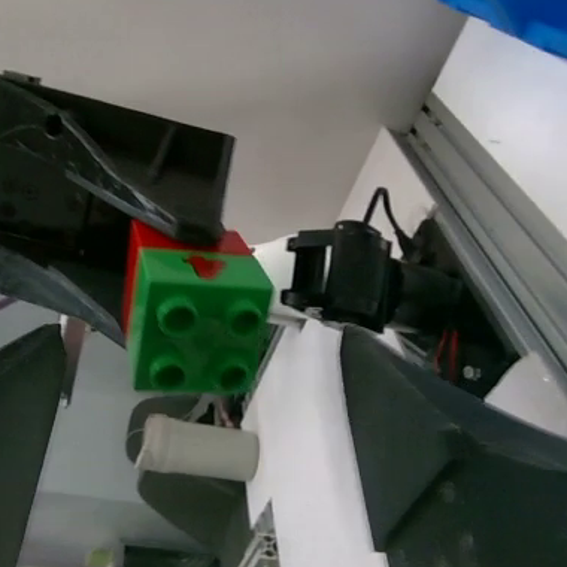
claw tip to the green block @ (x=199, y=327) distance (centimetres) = 1.2
